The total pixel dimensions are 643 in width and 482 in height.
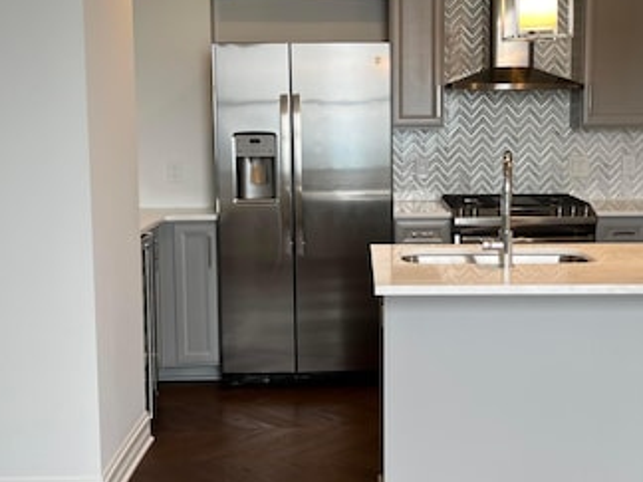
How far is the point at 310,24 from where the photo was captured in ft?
17.8

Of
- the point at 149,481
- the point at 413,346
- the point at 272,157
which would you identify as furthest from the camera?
the point at 272,157

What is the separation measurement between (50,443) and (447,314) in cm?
149

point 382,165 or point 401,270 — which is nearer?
point 401,270

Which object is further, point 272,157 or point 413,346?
point 272,157

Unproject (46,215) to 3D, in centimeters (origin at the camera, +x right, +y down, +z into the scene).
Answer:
(-94, -9, 333)

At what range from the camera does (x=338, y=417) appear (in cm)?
451

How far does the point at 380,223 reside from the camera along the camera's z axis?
496cm

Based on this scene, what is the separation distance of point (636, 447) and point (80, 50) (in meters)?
2.28

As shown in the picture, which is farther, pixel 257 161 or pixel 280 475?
pixel 257 161

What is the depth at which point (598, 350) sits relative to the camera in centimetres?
304

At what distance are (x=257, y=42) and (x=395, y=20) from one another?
76 centimetres

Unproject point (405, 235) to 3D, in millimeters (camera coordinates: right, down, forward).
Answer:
(441, -32, 4910)

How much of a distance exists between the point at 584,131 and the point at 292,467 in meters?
2.73

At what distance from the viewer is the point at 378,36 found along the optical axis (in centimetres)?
542

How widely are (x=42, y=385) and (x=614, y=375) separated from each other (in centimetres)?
196

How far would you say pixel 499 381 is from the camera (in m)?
3.06

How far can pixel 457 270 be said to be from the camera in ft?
10.3

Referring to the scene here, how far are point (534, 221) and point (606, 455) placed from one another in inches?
72.7

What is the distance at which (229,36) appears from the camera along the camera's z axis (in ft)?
17.8

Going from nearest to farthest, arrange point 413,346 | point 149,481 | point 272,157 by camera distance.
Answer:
point 413,346, point 149,481, point 272,157

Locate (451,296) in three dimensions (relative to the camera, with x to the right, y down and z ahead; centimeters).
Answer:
(42, 18, 301)

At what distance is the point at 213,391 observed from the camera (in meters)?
5.01
